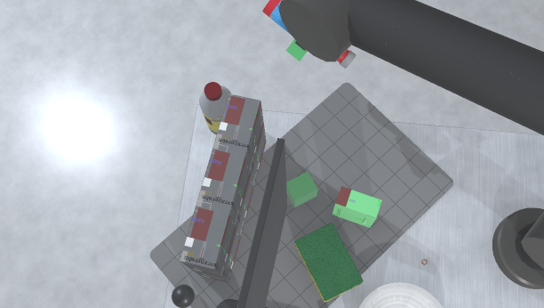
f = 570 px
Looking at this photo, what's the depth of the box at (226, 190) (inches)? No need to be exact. 34
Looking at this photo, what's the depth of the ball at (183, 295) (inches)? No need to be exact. 38
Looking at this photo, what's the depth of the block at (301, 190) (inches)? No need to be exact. 39
